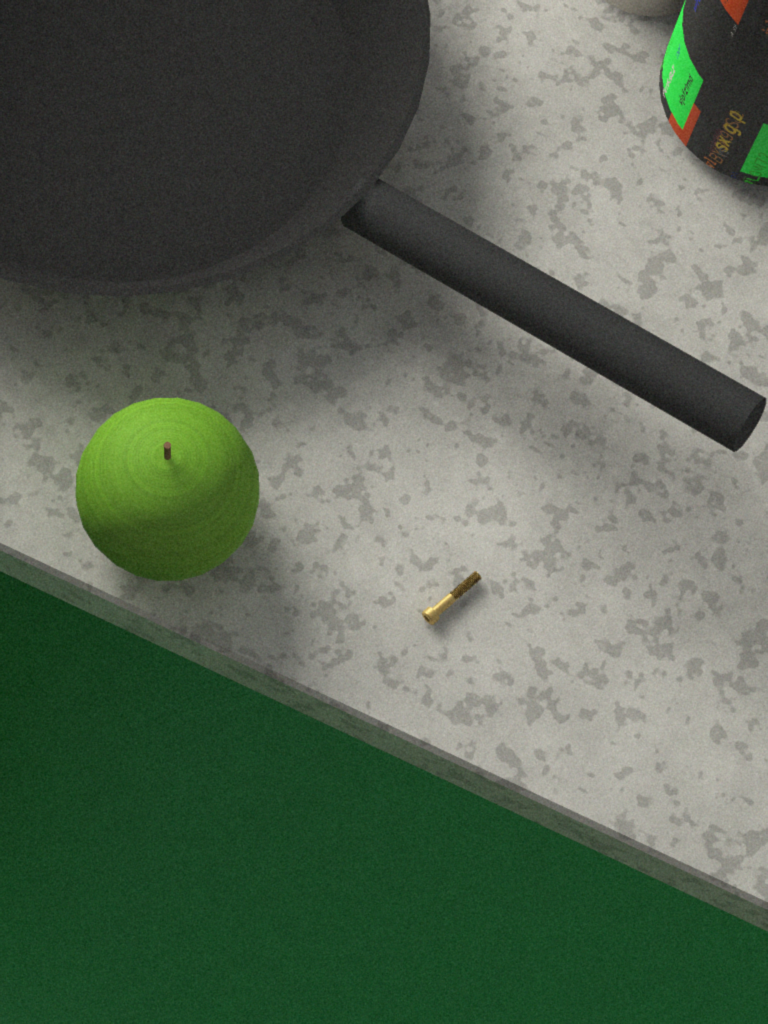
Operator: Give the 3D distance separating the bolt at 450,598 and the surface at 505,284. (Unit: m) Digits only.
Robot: 0.116
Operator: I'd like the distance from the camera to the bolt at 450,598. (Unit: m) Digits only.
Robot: 0.763
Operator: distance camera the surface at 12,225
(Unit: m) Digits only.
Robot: 0.803
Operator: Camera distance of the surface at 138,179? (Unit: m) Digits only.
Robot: 0.815
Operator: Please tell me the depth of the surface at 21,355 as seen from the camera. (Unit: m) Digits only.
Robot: 0.788
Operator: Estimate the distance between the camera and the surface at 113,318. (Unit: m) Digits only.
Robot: 0.797
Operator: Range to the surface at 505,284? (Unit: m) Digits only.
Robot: 0.755
